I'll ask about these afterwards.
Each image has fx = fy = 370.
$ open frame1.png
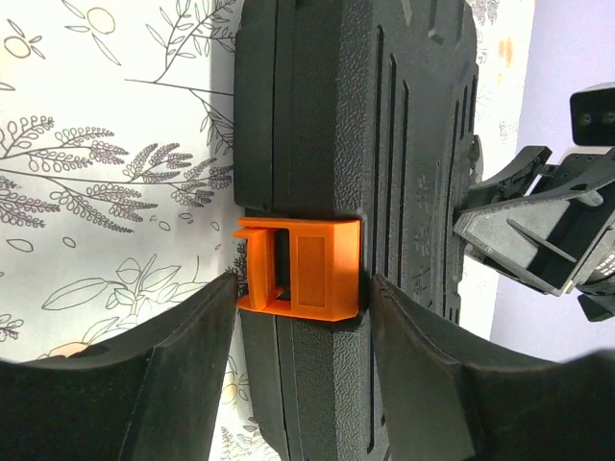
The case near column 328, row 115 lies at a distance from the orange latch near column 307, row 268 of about 2.1 in.
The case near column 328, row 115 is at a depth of 4.9 in.
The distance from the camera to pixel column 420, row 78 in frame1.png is 6.2 in.
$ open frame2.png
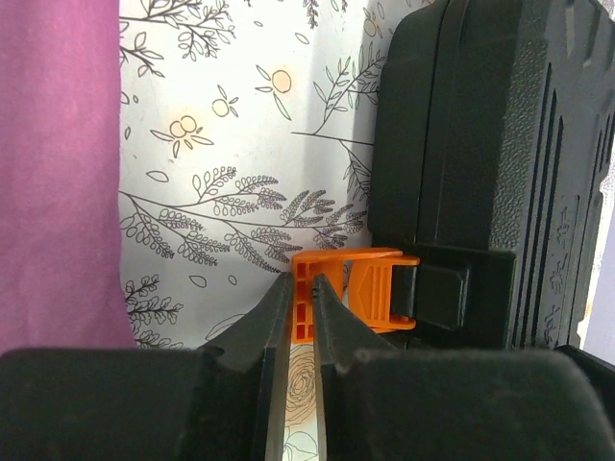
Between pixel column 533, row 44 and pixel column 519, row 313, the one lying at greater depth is pixel column 519, row 313.
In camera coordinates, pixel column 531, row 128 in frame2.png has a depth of 5.0 in.
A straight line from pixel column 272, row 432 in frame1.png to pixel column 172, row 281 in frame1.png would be 3.6 in long.
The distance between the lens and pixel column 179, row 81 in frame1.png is 5.7 in.
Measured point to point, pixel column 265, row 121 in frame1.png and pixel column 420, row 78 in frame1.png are 2.8 in apart.
